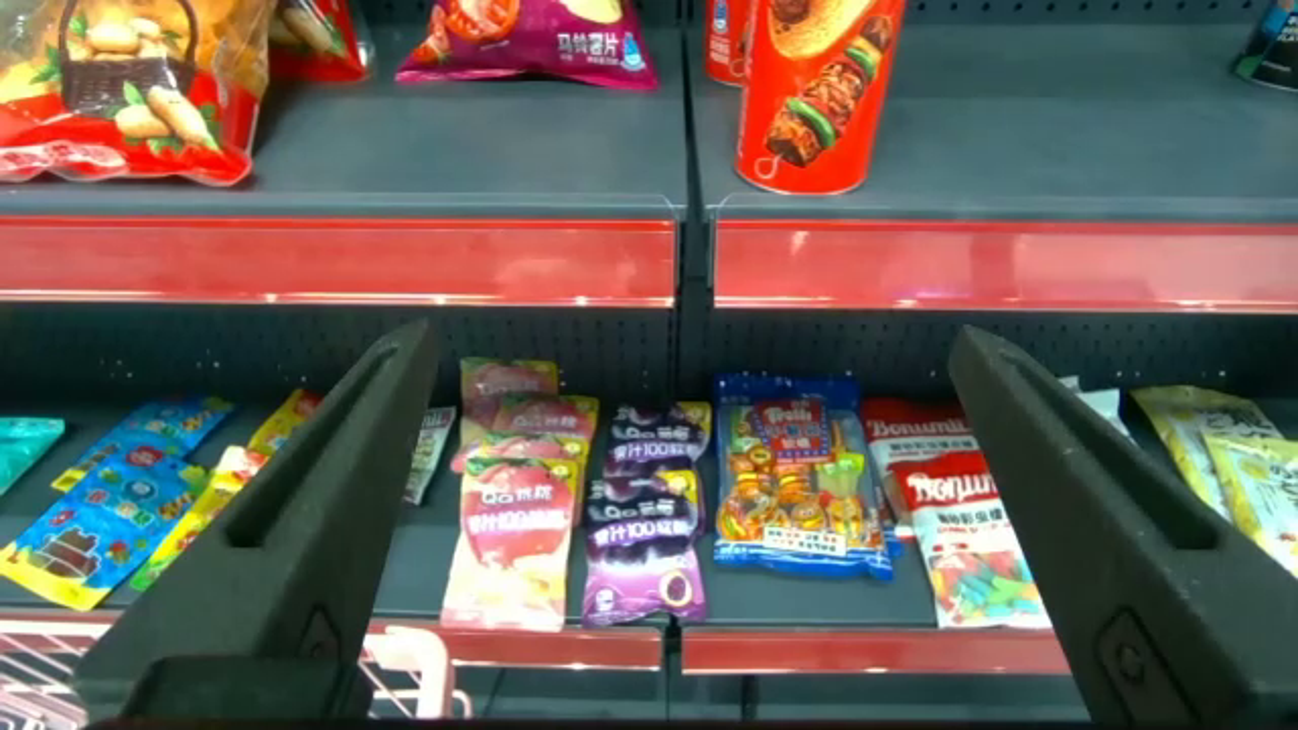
The candy bags is roughly 118 millimetres across.
Seen from the camera, the candy bags lies at a depth of 624 millimetres.
